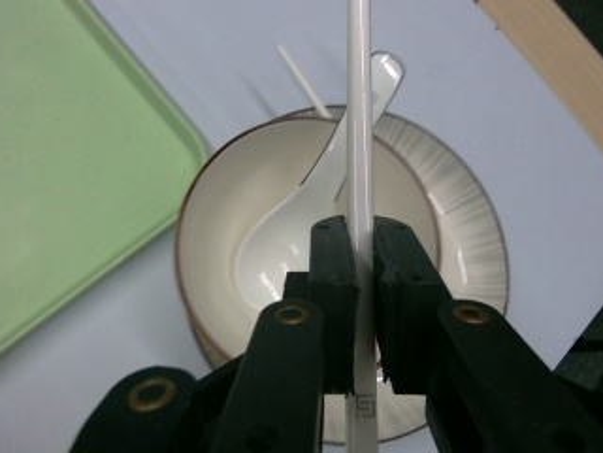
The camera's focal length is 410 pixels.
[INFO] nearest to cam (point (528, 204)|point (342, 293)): Point (342, 293).
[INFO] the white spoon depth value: 20 centimetres.
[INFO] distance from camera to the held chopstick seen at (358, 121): 9 centimetres.
